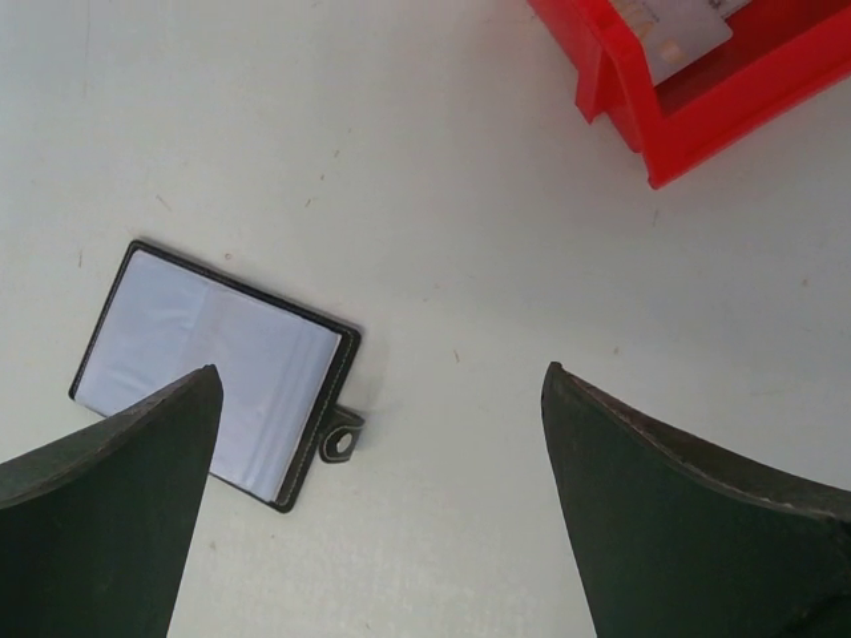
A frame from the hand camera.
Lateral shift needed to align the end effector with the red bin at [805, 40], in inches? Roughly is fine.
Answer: Right by 7 inches
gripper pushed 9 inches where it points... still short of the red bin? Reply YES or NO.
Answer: NO
